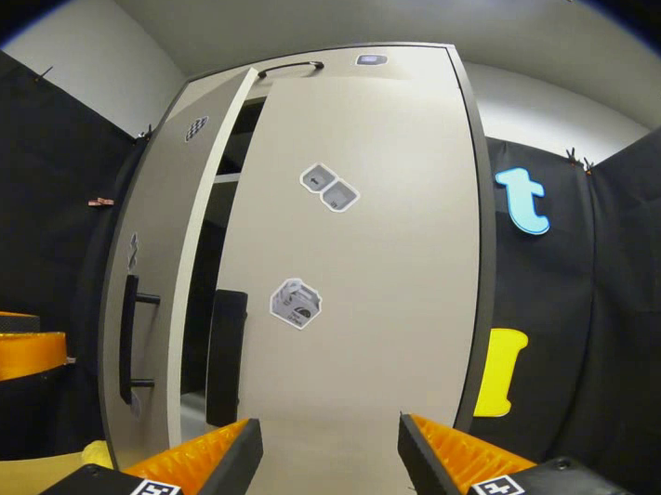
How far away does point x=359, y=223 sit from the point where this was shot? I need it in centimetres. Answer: 30.0 centimetres
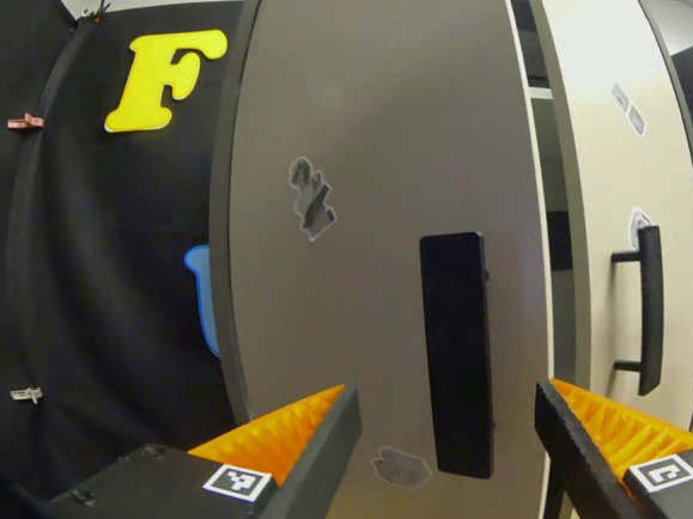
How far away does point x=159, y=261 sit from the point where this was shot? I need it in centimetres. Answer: 80.1 centimetres
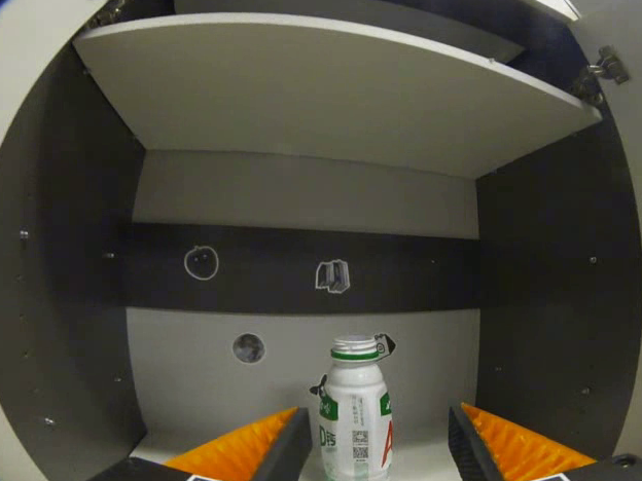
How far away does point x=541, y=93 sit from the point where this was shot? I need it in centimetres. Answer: 22.5 centimetres
